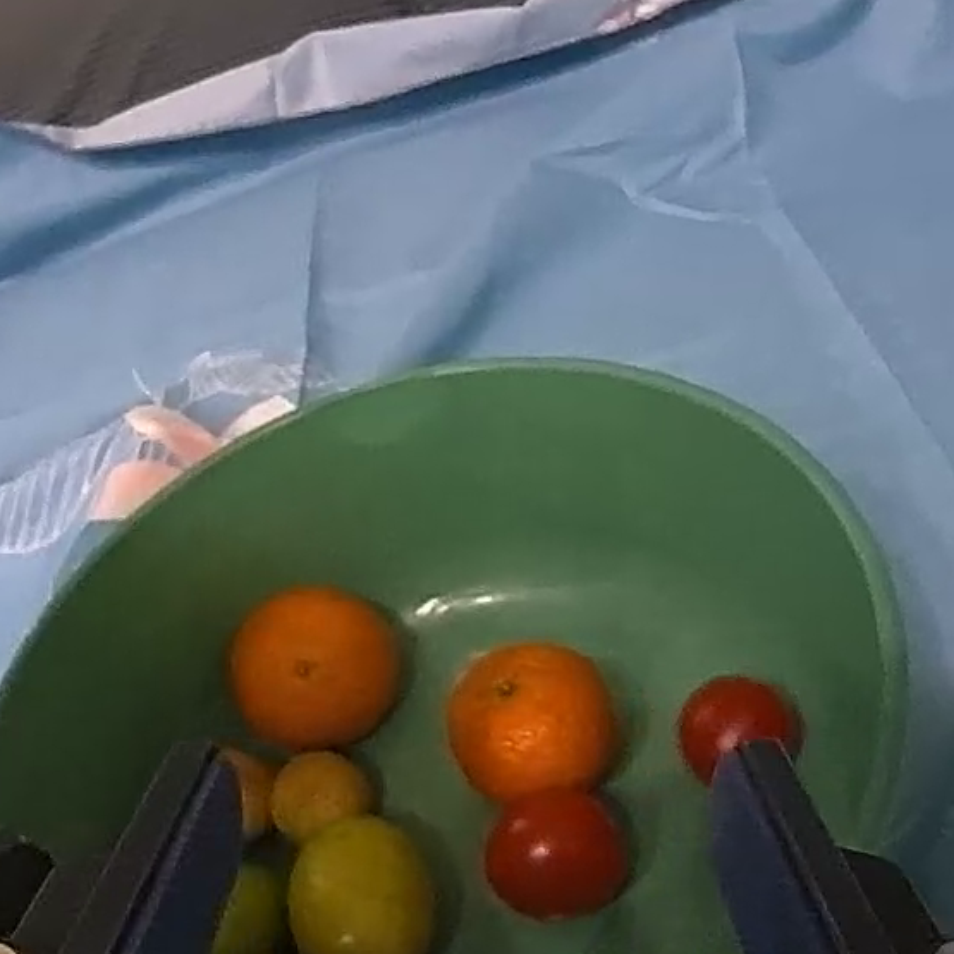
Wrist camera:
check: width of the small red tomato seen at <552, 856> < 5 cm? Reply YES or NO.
YES
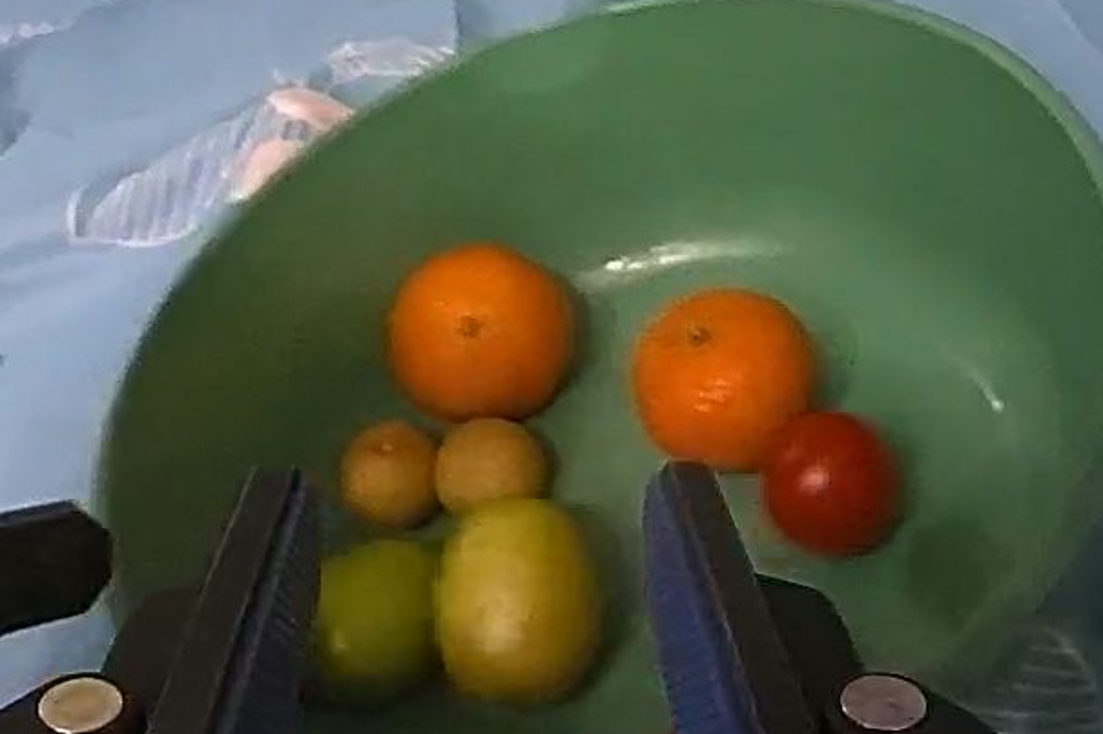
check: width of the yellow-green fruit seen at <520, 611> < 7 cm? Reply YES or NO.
YES
